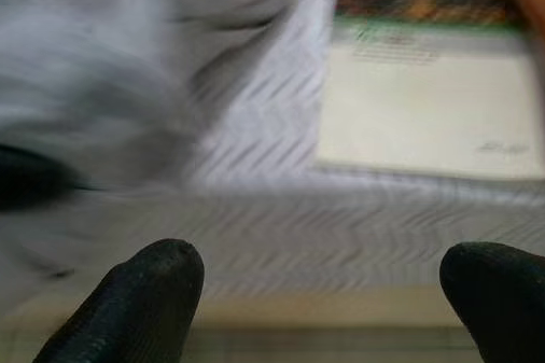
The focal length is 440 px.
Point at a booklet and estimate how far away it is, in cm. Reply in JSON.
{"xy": [435, 92], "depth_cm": 40.2}
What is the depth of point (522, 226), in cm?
42.4
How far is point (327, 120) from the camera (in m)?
0.387
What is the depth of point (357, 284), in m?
0.530
